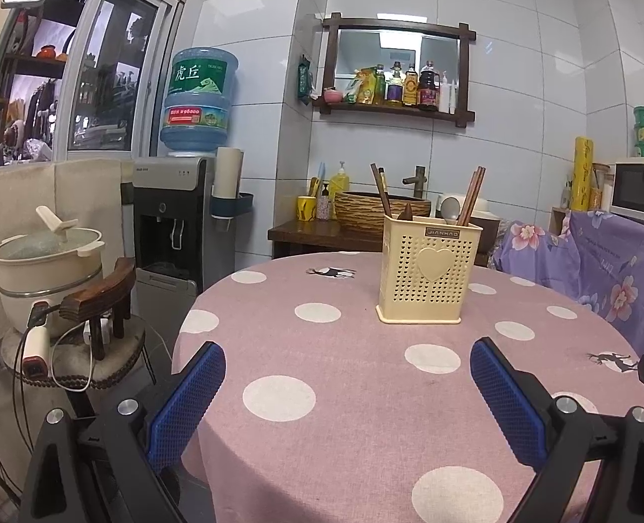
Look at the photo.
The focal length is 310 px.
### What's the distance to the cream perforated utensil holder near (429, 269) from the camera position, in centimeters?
About 41.6cm from the camera.

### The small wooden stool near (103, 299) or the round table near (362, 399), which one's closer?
The nearer one is the round table.

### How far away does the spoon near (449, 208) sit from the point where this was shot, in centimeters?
It's about 93.8cm away.

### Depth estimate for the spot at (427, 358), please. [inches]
Approximately 13.7in.

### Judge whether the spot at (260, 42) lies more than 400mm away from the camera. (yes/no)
Yes.

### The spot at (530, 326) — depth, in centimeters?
Approximately 42.4cm.

